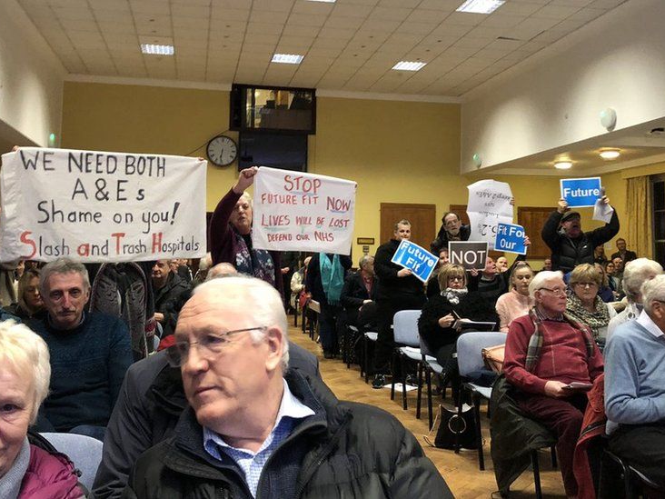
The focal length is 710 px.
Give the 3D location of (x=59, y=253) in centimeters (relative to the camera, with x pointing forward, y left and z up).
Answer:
(359, 138, -2)

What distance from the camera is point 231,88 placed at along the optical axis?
14346 mm

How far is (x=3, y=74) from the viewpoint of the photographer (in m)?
9.28

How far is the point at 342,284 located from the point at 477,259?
8.82ft

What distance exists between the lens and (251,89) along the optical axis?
14.3m

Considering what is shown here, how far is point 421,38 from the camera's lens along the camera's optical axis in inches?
434

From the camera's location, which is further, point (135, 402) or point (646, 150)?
point (646, 150)

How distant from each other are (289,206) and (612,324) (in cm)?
216

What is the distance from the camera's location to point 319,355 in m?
9.98

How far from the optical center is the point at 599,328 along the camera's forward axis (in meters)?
4.74

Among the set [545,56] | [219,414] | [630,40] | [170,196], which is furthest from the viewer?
[545,56]

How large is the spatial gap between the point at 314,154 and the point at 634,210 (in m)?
6.49

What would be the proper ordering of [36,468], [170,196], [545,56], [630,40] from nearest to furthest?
[36,468], [170,196], [630,40], [545,56]

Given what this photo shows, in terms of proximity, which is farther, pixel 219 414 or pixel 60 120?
pixel 60 120

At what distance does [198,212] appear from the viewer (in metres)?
4.01

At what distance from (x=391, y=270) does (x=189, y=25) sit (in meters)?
5.63

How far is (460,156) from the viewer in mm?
15364

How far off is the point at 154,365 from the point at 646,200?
13.5 m

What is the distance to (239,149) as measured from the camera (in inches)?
567

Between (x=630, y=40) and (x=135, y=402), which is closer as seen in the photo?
(x=135, y=402)

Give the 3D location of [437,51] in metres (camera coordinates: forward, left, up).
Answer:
(11.72, -1.73, 3.27)

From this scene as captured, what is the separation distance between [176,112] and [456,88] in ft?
18.6

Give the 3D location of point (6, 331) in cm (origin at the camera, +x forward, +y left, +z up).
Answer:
(178, 82, -20)
